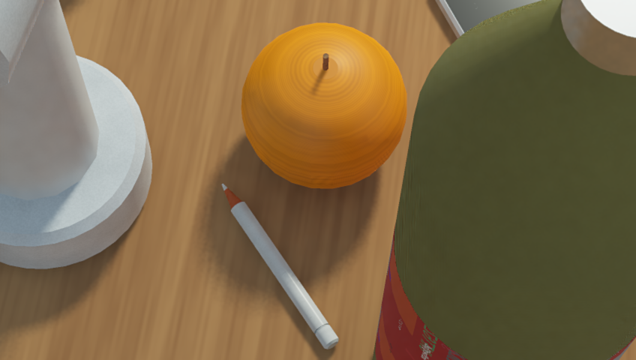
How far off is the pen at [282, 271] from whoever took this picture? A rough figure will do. I'd say 577 millimetres.
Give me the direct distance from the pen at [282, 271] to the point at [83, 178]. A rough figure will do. I'd say 96 millimetres.
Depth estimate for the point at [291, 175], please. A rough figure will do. I'd say 567 millimetres.
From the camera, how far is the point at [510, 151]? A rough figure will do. Maybe 320 millimetres.
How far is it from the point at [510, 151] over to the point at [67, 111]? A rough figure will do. Somewhere around 246 millimetres.
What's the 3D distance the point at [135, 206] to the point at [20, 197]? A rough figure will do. Just about 52 millimetres.
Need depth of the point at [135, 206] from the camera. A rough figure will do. It's roughly 582 millimetres from the lens.
